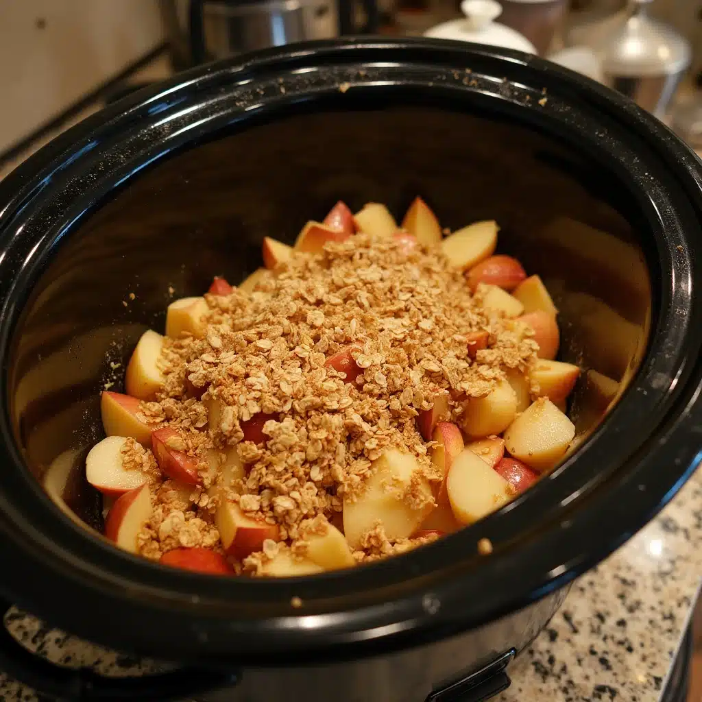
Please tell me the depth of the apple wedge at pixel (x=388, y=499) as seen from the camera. It's 0.411 meters away.
